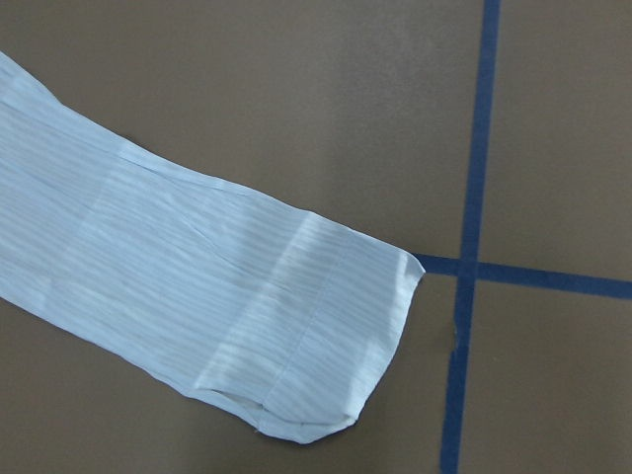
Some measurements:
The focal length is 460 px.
<question>How far apart, point to point, are the spot at pixel 320,29 and the spot at pixel 320,452? Use centimeters.</question>
<answer>~25.5 centimeters</answer>
<question>closer to camera: the spot at pixel 43,164 or the spot at pixel 542,347?</question>
<answer>The spot at pixel 542,347</answer>
<question>What's the depth to the spot at pixel 452,343? Use centimeters.</question>
<answer>~25.6 centimeters</answer>
